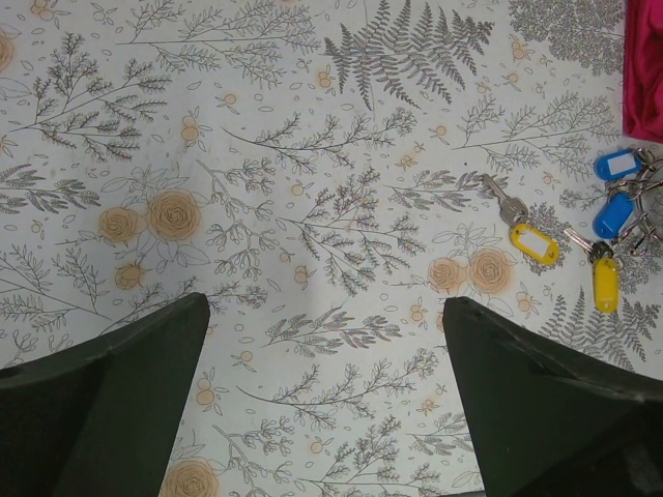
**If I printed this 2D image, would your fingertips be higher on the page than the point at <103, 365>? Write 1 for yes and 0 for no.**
1

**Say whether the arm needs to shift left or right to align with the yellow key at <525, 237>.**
right

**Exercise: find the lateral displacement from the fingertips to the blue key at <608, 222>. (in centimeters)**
right: 25.0

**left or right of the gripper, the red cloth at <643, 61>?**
right

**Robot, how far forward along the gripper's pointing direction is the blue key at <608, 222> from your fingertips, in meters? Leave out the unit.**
0.169

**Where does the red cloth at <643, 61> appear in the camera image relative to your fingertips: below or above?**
above

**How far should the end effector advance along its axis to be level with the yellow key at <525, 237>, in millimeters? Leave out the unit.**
150

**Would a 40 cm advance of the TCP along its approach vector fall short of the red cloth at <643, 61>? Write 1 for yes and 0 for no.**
0

